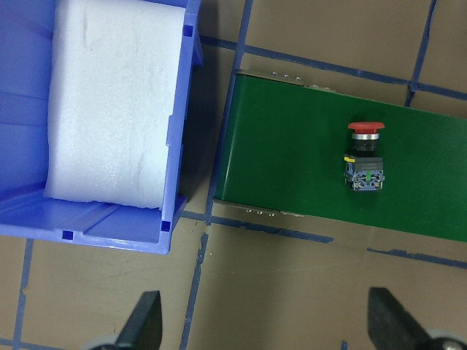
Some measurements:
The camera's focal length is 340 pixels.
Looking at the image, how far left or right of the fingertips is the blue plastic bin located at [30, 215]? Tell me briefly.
From here, 9.4 inches left.

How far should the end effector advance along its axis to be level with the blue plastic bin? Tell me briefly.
Something like 8.2 inches.

